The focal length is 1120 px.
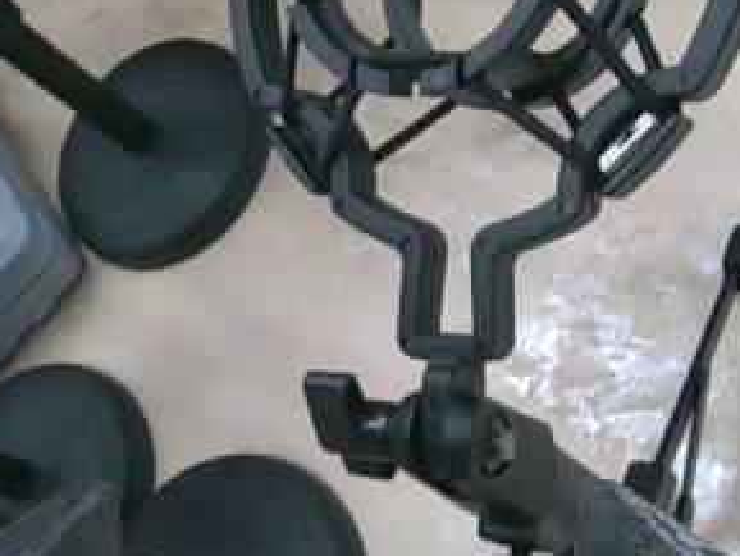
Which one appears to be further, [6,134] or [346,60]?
[6,134]

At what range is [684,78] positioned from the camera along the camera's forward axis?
17.2 centimetres

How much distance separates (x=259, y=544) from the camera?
405 millimetres

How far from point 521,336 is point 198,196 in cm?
15.8

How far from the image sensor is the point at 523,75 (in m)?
0.19

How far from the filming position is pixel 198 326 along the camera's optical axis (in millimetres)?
473

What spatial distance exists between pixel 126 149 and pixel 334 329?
0.13m

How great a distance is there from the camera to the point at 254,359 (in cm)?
45.3

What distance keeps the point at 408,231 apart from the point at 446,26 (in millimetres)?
290

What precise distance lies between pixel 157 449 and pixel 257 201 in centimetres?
11.4

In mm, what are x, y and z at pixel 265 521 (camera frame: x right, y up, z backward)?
(-39, -91, -408)

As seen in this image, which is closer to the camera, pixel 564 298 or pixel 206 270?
pixel 564 298

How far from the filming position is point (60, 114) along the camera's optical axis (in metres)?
0.55

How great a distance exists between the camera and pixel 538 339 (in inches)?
15.81

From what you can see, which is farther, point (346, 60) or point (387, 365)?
point (387, 365)

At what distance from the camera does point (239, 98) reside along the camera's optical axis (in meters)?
0.48

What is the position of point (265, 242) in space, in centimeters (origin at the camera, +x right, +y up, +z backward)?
(-4.5, 1.4, -47.2)

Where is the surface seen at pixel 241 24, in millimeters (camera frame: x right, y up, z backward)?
(-23, 44, -199)

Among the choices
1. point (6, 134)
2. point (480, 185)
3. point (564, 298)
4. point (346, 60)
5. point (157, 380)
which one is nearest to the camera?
point (346, 60)

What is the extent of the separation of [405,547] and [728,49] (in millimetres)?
263

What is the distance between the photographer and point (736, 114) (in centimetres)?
39.9

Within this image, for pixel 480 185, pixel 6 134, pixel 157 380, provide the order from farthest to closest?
1. pixel 6 134
2. pixel 157 380
3. pixel 480 185

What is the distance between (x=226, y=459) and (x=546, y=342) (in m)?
0.13
